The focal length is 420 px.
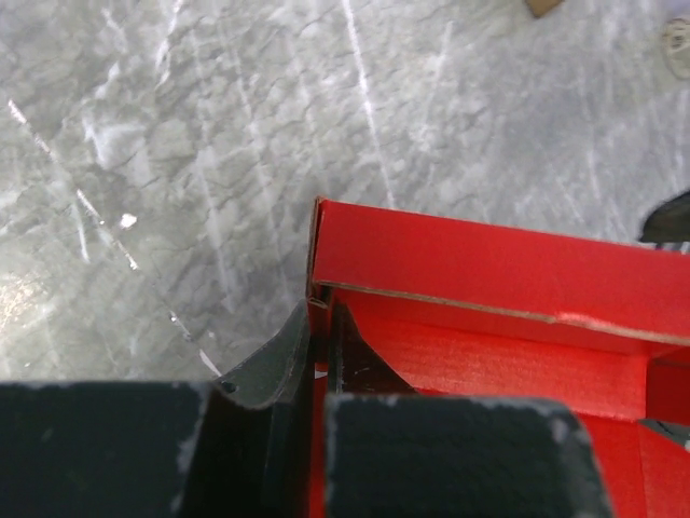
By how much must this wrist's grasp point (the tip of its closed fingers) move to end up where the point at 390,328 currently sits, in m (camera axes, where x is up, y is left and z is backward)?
(-0.007, -0.023, -0.005)

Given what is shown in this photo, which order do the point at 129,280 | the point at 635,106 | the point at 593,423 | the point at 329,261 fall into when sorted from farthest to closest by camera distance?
the point at 635,106
the point at 129,280
the point at 593,423
the point at 329,261

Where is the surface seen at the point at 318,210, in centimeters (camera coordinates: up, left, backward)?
(1.1, 0.5, -9.2)

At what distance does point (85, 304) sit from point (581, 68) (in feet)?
1.35

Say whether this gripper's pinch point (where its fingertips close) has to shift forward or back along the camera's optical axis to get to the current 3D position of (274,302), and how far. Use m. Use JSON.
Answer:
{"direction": "forward", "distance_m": 0.059}

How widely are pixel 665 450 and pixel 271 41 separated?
24.9 centimetres

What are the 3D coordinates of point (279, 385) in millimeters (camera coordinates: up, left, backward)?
(-23, 12, -77)

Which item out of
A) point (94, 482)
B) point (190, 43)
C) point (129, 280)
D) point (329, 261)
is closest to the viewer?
point (94, 482)

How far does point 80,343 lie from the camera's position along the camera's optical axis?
16.7cm

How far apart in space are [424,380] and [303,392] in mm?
85

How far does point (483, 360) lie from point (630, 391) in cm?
5.5

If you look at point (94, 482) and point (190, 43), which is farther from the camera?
point (190, 43)

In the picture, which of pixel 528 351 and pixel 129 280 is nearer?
pixel 528 351

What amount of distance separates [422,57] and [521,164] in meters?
0.11

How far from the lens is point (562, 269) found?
0.09 meters

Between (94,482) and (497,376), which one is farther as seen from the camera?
(497,376)

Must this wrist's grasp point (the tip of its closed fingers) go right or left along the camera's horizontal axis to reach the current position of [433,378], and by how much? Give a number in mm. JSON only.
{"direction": "right", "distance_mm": 39}

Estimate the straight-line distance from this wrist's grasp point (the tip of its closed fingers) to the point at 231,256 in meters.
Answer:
0.07

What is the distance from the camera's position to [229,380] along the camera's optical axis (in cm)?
7.9

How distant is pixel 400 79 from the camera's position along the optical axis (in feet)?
0.86

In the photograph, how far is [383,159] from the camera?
0.25 m

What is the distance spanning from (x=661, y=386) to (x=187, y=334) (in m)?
0.19

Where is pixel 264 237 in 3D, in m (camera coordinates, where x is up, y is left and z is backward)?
(0.012, 0.039, -0.209)

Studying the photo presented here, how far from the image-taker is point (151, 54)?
0.19m

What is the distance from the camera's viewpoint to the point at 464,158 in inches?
11.10

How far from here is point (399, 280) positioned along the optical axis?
0.08 m

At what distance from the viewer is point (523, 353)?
0.15 m
